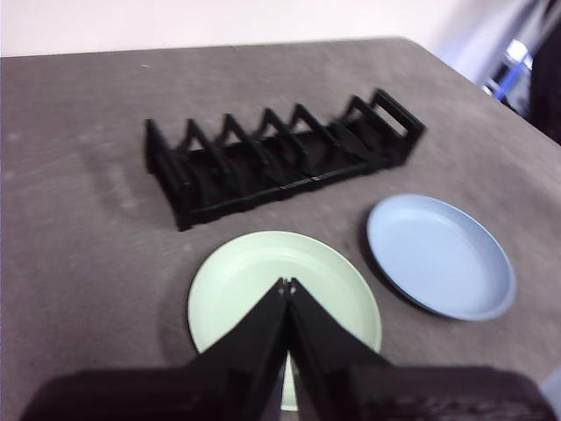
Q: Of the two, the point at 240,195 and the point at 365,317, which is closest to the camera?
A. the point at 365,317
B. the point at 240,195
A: A
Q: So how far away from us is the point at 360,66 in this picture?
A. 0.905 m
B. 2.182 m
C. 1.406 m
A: A
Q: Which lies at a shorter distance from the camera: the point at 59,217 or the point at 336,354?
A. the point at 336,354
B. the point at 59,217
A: A
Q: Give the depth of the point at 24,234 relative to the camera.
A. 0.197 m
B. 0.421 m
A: B
